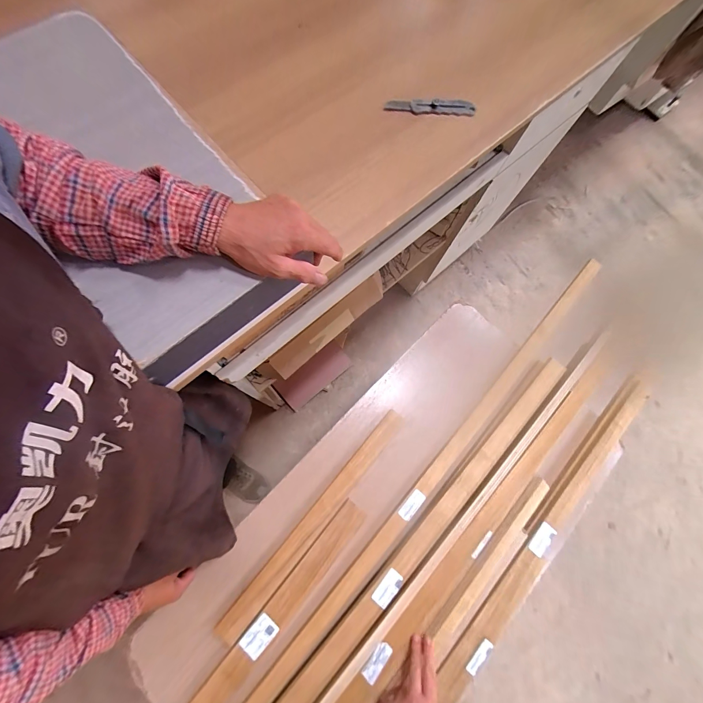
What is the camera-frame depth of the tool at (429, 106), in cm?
59.2
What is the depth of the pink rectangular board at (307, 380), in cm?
127.1
